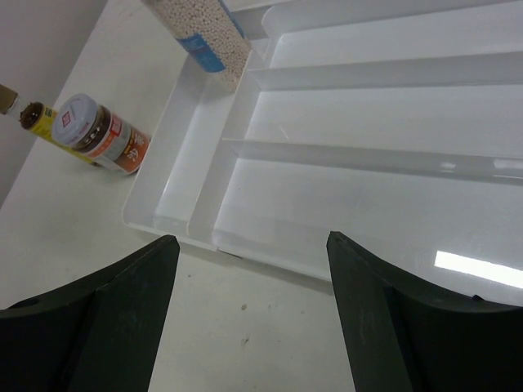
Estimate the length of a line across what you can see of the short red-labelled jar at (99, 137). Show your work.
Real size ≈ 5.7 cm
Opposite edges: (89, 157), (112, 113)
Apparent size = √((112 - 89)² + (157 - 113)²) = 50 px
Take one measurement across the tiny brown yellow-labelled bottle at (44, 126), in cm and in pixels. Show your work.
Real size ≈ 3.5 cm
Opposite edges: (39, 136), (54, 110)
Apparent size = √((54 - 39)² + (136 - 110)²) = 30 px
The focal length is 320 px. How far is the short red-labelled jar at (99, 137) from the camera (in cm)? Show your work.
Distance = focal length · real size / apparent size = 320 · 5.7 / 50 = 36.5 cm
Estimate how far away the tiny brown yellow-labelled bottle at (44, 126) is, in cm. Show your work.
Distance = focal length · real size / apparent size = 320 · 3.5 / 30 = 37.3 cm
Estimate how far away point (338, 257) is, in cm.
13.0
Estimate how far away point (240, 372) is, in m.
0.26
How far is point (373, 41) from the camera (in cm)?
30.9
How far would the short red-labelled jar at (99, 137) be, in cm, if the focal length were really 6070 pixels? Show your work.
Distance = focal length · real size / apparent size = 6070 · 5.7 / 50 = 692.0 cm
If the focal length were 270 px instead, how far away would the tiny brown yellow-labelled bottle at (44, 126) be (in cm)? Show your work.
Distance = focal length · real size / apparent size = 270 · 3.5 / 30 = 31.5 cm
